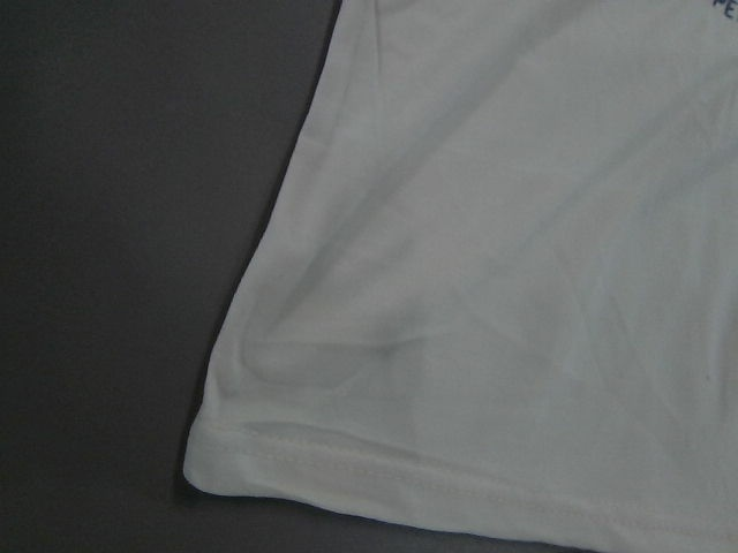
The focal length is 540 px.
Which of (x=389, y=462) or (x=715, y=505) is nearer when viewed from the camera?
(x=389, y=462)

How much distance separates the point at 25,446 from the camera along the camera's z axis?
165 millimetres

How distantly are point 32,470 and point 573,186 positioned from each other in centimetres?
21.4

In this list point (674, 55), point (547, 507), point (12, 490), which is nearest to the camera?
point (12, 490)

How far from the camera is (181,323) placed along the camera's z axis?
0.178 metres

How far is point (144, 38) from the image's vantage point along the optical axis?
0.585 ft

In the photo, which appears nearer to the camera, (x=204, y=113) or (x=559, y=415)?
(x=204, y=113)

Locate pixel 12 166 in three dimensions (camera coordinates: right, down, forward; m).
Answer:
(-0.112, -0.036, 0.167)

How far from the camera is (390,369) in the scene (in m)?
0.192

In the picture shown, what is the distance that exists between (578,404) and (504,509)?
4.9 centimetres

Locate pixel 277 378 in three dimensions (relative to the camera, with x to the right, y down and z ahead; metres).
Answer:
(-0.031, 0.033, 0.181)

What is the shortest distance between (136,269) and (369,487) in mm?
108

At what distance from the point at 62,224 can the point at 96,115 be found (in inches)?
1.45

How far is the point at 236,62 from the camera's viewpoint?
185 mm

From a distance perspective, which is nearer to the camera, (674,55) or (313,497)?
(313,497)

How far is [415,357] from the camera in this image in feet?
0.636

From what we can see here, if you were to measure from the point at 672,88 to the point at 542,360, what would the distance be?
129 mm

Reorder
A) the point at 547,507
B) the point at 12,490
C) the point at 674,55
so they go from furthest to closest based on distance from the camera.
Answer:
1. the point at 674,55
2. the point at 547,507
3. the point at 12,490

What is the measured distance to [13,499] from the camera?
0.164 m

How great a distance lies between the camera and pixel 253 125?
0.610ft

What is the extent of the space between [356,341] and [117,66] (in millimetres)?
122

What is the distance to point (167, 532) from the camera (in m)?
0.174

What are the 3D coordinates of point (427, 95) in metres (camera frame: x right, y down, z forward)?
(0.021, -0.069, 0.199)
